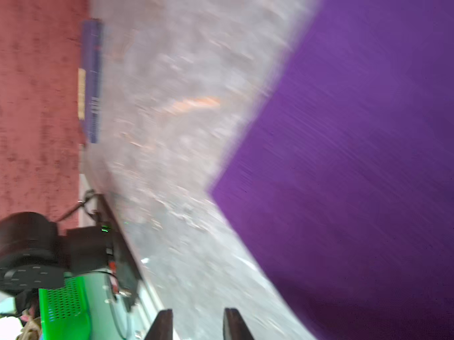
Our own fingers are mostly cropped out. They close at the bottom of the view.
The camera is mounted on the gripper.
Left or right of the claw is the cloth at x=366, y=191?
right
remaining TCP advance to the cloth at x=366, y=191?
approx. 0.5 inches
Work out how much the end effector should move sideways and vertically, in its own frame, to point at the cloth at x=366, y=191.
2.5 inches to the right; 2.1 inches up
